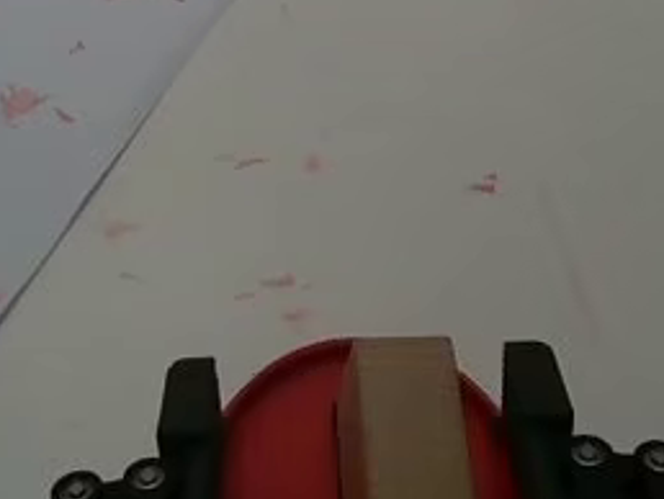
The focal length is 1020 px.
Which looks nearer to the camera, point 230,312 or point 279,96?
point 230,312

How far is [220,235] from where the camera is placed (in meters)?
0.242

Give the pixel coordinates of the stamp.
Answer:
(410, 466)

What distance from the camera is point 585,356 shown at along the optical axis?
23.5cm

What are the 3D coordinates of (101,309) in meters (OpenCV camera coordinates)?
(-0.051, 0.013, 0.229)

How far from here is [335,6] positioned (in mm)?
283

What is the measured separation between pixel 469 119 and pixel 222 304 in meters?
0.084

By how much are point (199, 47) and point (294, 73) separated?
2.7cm

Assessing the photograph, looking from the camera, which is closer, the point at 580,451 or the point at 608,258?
the point at 580,451

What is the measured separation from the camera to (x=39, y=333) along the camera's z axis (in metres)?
0.225

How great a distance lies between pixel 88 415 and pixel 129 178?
6.0 centimetres

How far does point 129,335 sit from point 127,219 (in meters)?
0.030

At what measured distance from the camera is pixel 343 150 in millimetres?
258

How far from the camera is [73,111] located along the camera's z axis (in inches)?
10.04

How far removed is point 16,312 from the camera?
22.7cm

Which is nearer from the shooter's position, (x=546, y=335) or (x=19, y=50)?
(x=546, y=335)

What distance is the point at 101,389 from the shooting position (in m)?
0.220

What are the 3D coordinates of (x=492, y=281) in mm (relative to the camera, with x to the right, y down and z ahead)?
(38, 7, 243)
